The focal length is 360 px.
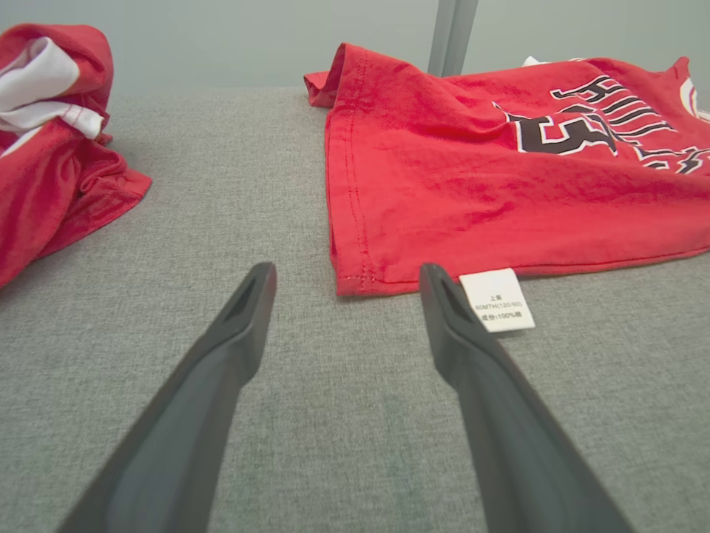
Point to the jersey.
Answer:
(491, 185)

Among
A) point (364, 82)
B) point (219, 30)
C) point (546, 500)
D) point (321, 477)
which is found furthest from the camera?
point (219, 30)

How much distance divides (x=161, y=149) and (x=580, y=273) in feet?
0.937

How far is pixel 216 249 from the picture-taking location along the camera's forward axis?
0.189 m

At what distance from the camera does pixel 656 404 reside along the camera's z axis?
15.2 cm

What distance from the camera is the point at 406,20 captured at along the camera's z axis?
61.5 centimetres

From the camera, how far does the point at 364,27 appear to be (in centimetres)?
60.8

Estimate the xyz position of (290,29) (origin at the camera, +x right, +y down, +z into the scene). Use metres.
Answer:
(-0.109, -0.404, 0.589)

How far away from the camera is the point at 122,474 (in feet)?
0.174

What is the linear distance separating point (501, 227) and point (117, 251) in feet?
0.691

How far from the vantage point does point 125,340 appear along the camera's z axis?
0.497 ft

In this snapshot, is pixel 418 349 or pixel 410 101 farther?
pixel 410 101

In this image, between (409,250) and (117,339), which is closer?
(117,339)

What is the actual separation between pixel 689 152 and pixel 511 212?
6.85 inches

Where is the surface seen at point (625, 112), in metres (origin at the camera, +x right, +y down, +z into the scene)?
(0.233, -0.132, 0.308)

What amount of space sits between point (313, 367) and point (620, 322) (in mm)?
145

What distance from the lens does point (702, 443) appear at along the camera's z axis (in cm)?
14.4

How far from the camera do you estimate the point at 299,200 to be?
21.9 centimetres
